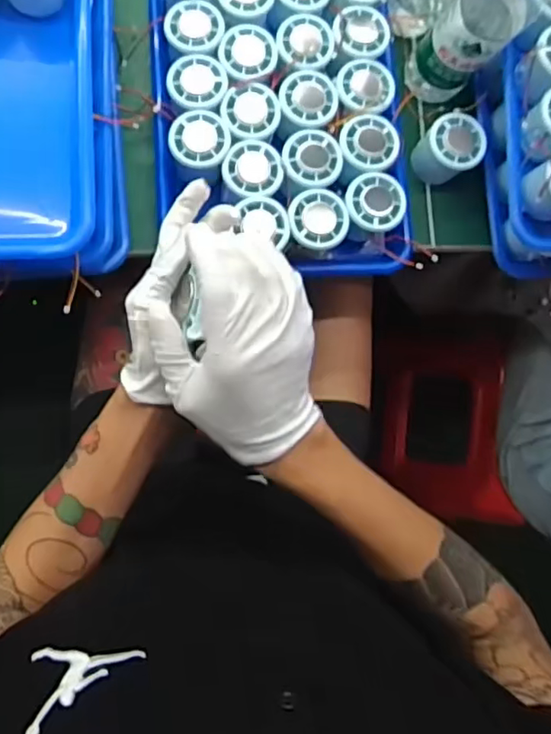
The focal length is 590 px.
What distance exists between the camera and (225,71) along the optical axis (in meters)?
0.535

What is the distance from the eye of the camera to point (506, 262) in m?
0.611

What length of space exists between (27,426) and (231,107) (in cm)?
61.7

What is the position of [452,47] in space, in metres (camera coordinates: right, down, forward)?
(0.163, -0.296, 0.537)

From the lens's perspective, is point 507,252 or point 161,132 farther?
point 507,252

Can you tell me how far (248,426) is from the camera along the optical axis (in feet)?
1.224

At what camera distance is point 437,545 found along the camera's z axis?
0.436 meters

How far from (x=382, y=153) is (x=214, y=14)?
211mm

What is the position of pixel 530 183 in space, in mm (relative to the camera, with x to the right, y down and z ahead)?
(229, -168, 547)

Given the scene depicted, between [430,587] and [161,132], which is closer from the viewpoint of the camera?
[430,587]

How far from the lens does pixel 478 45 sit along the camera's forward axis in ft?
1.720

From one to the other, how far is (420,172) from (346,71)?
0.436 feet

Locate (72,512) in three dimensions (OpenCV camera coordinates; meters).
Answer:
(-0.142, 0.101, 0.418)

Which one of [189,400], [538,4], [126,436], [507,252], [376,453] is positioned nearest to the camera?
[189,400]

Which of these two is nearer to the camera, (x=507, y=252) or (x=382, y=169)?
(x=382, y=169)

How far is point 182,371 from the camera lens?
363mm

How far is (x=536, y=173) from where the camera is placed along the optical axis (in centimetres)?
53.9

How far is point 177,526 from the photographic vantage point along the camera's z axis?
0.508 m

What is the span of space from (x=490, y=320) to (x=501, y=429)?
0.196 metres

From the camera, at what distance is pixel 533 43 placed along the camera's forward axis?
0.534m

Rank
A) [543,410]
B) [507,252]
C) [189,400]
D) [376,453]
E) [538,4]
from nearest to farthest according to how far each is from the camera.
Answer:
[189,400]
[538,4]
[507,252]
[543,410]
[376,453]

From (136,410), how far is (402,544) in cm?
20.0

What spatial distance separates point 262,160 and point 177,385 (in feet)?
0.894
